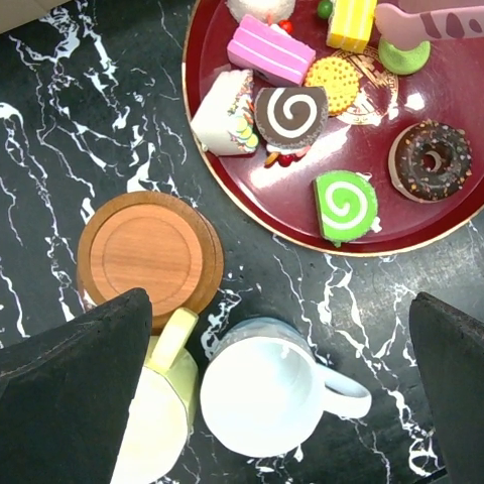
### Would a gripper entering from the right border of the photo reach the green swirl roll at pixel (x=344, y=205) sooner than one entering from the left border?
Yes

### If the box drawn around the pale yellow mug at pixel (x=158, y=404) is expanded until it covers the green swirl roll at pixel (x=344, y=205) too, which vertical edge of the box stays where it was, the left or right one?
Left

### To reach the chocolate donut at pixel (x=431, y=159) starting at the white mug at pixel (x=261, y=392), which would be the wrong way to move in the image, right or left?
Left

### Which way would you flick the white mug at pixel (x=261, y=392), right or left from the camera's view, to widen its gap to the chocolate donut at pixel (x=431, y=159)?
Left

